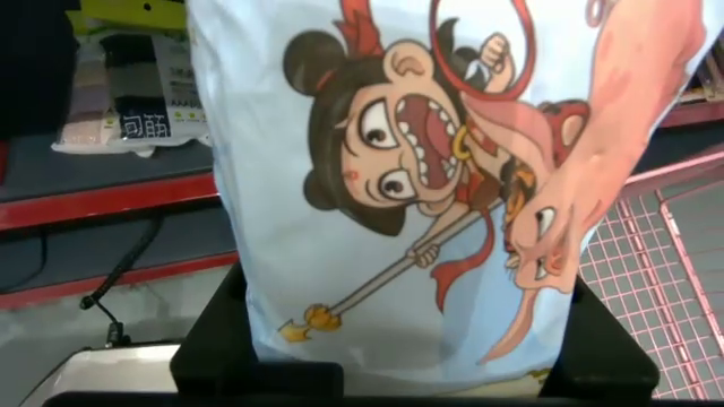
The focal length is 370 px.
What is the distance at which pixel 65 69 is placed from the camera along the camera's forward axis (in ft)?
1.802

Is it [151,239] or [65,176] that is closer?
[65,176]

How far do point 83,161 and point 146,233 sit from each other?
0.391 meters

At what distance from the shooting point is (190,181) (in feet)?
1.764

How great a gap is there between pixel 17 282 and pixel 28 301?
0.049 metres

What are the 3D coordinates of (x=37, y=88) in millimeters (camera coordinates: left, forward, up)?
(476, 538, 169)

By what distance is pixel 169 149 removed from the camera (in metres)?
0.537

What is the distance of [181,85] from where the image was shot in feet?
1.727

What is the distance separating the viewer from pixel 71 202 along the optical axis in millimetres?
517

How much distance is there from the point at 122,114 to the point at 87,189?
0.121 meters

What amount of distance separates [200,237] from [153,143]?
43.6 cm

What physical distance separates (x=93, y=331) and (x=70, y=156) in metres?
0.523

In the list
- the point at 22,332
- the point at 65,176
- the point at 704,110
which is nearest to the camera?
the point at 65,176

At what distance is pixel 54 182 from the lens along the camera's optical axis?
0.506m

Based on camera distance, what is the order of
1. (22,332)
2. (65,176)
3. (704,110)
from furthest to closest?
(22,332) → (704,110) → (65,176)

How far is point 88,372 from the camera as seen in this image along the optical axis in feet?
2.252

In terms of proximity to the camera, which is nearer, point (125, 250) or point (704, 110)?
point (704, 110)

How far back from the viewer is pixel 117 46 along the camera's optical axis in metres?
0.507

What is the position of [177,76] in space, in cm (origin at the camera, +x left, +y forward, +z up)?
(26.6, 52.7, 18.3)

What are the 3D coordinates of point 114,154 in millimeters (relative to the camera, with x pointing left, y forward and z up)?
(354, 526, 71)

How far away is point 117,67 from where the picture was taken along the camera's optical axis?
19.70 inches

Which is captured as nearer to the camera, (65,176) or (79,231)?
(65,176)

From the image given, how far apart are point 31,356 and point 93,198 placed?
1.899 ft
